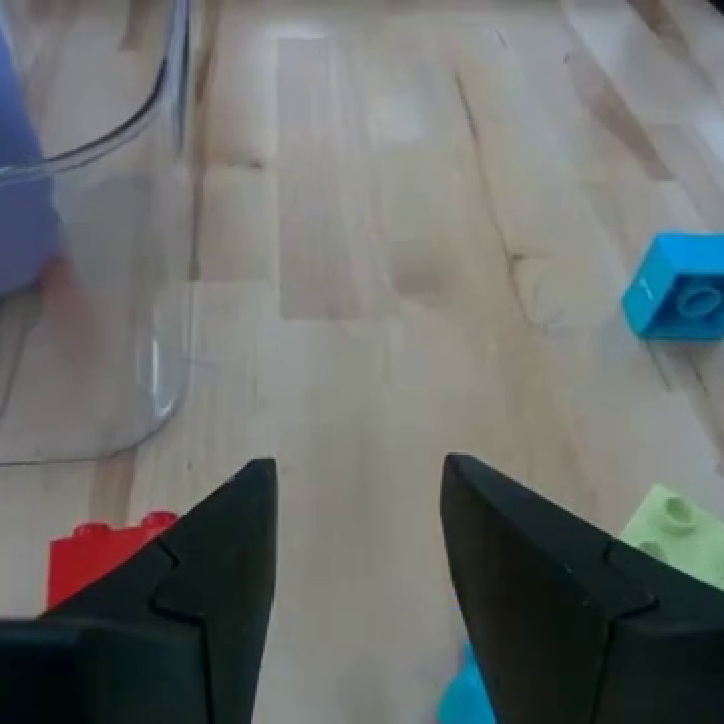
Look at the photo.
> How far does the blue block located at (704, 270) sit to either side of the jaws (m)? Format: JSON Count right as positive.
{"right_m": 0.12}
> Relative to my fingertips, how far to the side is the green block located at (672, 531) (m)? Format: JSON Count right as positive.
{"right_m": 0.08}
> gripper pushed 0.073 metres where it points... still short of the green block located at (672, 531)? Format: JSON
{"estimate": false}
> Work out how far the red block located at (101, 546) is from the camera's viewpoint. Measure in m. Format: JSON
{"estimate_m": 0.15}
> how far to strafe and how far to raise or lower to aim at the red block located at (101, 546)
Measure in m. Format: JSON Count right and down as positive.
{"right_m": -0.06, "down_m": 0.03}
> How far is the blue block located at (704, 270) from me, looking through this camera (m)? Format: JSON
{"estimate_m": 0.21}
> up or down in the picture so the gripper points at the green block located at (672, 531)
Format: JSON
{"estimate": "down"}
